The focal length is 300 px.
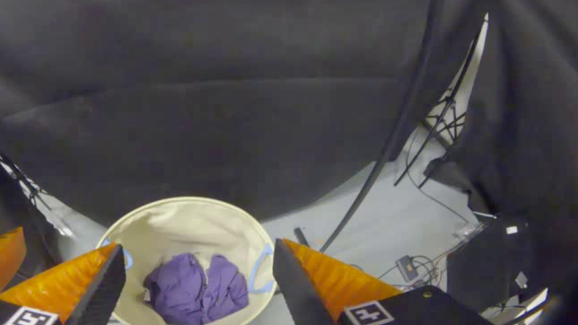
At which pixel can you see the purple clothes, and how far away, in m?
(195,291), 0.728 m

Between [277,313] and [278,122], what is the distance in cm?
68.1

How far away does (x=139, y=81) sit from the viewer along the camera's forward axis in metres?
0.504

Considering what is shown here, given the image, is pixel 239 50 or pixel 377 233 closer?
pixel 239 50

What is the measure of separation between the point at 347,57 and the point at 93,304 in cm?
68.6

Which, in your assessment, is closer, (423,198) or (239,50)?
(239,50)

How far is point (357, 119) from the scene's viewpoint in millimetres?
827

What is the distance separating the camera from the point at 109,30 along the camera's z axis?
399mm

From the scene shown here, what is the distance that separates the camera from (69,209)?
0.987 meters

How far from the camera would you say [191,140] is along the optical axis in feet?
2.221

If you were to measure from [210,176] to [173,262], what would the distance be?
32.1cm

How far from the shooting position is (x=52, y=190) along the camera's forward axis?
64.4cm

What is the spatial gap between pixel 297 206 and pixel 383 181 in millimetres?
506

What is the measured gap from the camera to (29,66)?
0.372 metres

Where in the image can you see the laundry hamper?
[193,225]

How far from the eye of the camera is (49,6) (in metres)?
0.308

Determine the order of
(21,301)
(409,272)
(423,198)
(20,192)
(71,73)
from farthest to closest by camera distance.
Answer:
(423,198)
(409,272)
(20,192)
(71,73)
(21,301)

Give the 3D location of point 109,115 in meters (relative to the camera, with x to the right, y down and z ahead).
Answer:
(-0.393, -0.116, 0.537)

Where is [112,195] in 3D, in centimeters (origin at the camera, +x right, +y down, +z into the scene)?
(-51.5, 12.5, 73.5)
